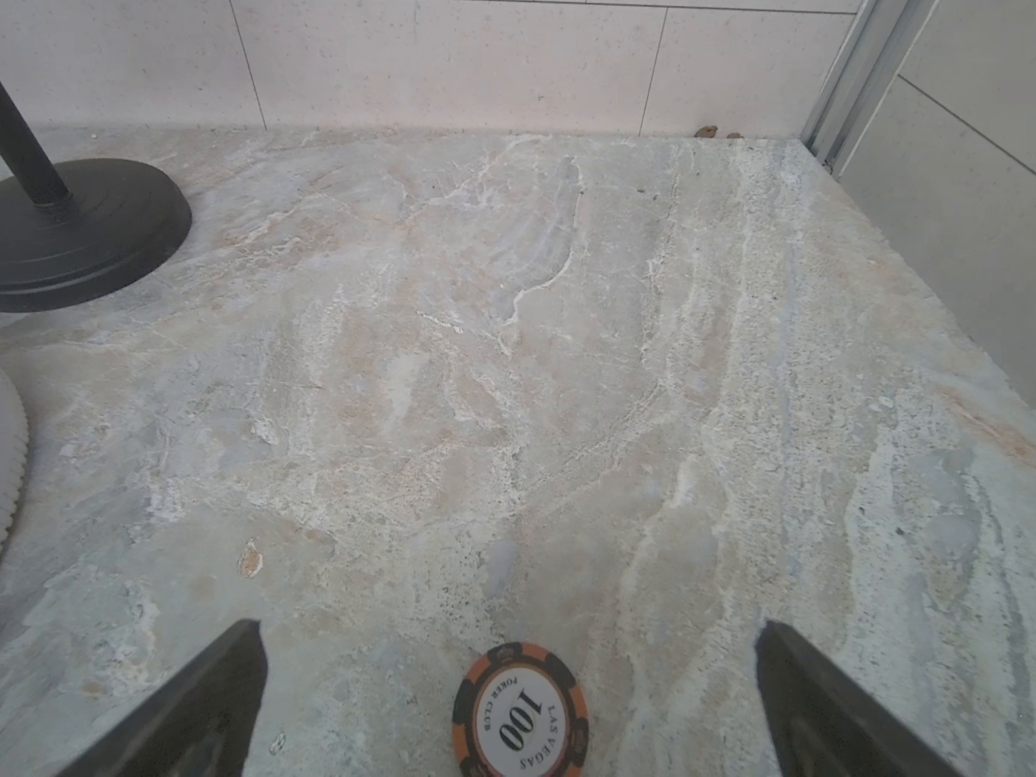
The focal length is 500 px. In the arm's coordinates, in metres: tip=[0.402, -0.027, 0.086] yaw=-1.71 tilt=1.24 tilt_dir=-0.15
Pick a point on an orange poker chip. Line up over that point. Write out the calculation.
Orange poker chip: at (519, 712)
Spot straight below the gripper: (500, 730)
Error right in the image ~ 0.006 m
Error up in the image ~ 0.004 m
Image right, in the arm's axes = (cos(yaw), sin(yaw)) = (cos(-1.71), sin(-1.71)) = (-0.139, -0.990)
Image up, in the arm's axes = (-sin(yaw), cos(yaw)) = (0.990, -0.139)
Move = error right * image right + error up * image up = 0.006 * (-0.139, -0.990) + 0.004 * (0.990, -0.139) = (0.003, -0.006) m
Target = tip + move = (0.402, -0.027) + (0.003, -0.006) = (0.405, -0.033) m
Distance to move = sqrt(0.003**2 + (-0.006)**2) = 0.007 m
Lined up already (within 0.02 m)? 0.007 < 0.02, so yes
